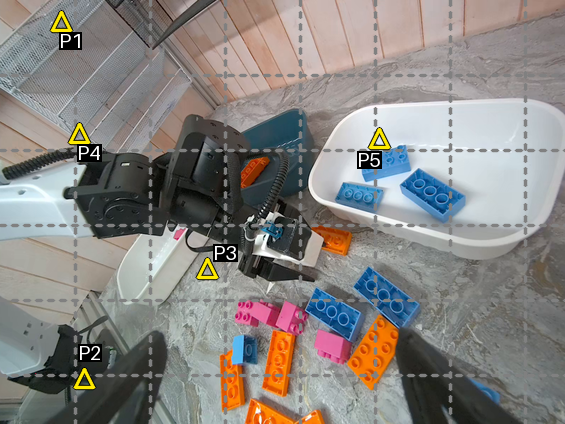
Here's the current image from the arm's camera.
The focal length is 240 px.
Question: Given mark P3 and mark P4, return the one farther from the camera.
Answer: mark P4

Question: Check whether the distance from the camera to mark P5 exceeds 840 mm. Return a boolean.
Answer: false

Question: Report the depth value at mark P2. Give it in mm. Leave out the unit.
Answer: 427

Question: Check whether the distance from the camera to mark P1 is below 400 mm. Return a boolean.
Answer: false

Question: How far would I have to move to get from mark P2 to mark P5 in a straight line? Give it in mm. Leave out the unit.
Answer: 650

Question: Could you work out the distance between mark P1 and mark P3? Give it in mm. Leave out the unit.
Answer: 637

